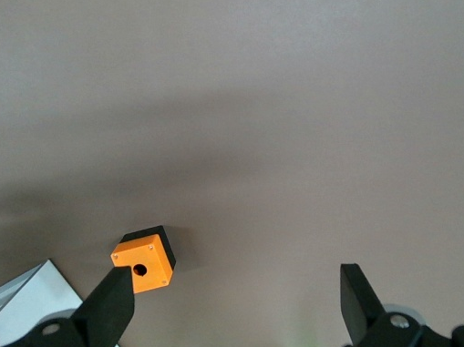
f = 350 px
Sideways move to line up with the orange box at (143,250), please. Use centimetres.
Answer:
left: 16.8 centimetres
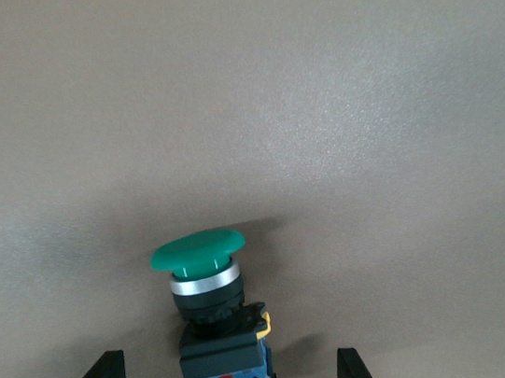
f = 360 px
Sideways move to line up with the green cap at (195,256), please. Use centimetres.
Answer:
left: 1.4 centimetres
